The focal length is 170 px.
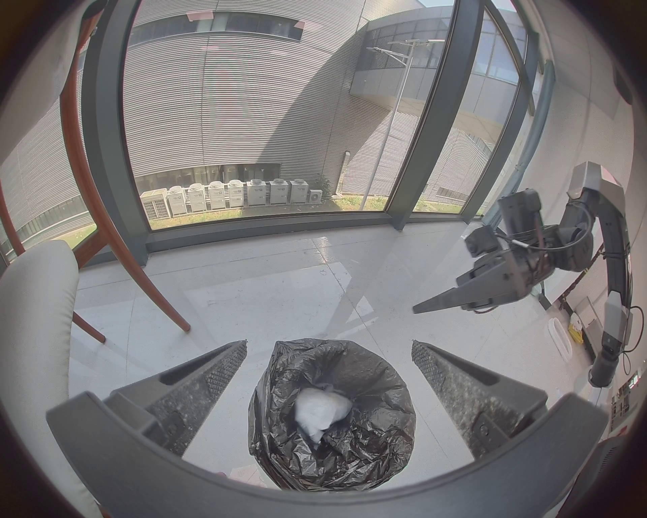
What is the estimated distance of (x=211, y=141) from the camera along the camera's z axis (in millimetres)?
488

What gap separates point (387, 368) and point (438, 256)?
105.0 centimetres

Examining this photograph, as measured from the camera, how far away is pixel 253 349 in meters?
0.45

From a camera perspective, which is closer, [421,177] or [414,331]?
[414,331]

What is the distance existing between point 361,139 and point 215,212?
760mm

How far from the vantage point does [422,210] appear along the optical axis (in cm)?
138.1

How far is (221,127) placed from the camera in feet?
1.55

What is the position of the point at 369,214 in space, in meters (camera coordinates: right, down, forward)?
(0.295, -0.286, 1.075)

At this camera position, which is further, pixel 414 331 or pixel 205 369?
pixel 414 331

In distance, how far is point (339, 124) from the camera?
2.108 ft

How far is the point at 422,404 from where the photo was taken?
0.41m

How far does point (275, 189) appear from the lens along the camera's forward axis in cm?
74.3

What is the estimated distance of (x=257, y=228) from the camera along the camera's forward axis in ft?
2.49

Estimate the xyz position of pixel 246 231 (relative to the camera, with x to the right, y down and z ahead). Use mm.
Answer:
(-339, -126, 742)

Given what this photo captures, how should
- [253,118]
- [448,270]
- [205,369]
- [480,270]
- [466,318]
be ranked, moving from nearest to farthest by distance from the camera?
[205,369], [480,270], [253,118], [466,318], [448,270]

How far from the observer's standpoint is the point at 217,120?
1.468ft

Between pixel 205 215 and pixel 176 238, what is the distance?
0.527 feet

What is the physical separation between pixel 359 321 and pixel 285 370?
0.40 metres

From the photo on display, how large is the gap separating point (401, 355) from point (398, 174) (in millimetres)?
1008

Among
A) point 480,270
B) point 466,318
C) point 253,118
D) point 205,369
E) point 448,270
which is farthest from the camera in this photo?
point 448,270

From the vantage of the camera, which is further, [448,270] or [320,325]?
[448,270]

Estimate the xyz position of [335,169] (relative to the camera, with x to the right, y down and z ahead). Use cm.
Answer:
(6.2, -44.4, 79.8)

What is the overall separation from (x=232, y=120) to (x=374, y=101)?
61.6 cm
